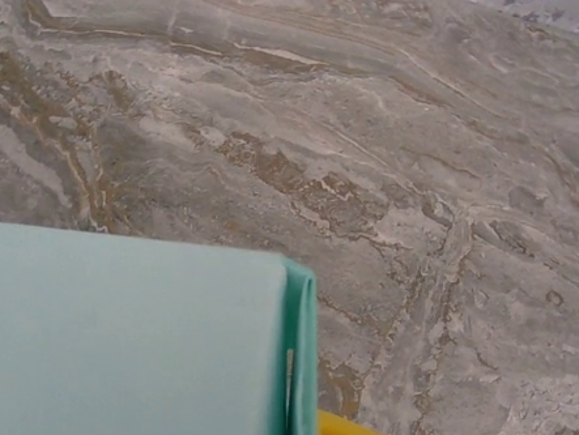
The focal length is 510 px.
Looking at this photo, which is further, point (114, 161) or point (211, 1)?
point (211, 1)

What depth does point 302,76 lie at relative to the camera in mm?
385

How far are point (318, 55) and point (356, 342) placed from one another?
0.22 m

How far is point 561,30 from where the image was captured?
500 millimetres

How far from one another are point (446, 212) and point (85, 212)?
0.24 metres

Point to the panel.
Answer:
(58, 389)

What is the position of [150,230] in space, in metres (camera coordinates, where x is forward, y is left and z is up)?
(0.304, 0.084, -0.008)

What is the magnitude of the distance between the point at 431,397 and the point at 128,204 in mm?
221

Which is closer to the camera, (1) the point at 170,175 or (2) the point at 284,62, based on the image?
(1) the point at 170,175

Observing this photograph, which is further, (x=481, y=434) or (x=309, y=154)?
(x=309, y=154)

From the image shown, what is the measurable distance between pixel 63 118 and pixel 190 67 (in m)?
0.09

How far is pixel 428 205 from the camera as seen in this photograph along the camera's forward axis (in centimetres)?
37.1

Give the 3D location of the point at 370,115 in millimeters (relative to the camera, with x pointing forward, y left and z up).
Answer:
(389, -60, 76)

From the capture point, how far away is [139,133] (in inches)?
12.90

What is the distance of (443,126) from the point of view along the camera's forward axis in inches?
16.00

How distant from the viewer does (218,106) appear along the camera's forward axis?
1.160 feet

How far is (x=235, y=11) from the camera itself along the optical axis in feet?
1.29

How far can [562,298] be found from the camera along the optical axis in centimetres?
37.3
